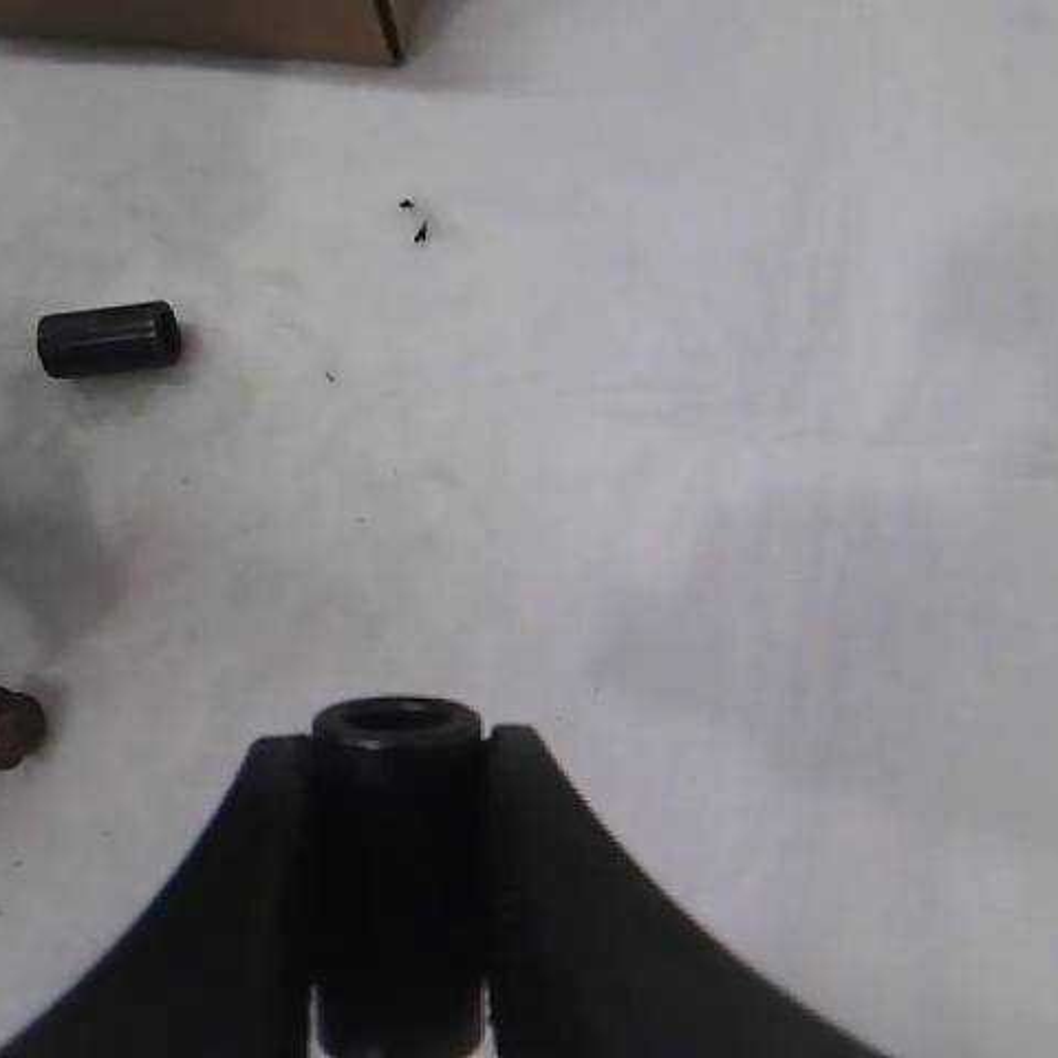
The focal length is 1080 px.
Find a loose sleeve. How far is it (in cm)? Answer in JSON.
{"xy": [109, 342], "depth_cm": 26.8}
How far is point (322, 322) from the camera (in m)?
0.271
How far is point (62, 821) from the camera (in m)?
0.260
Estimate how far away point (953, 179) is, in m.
0.247
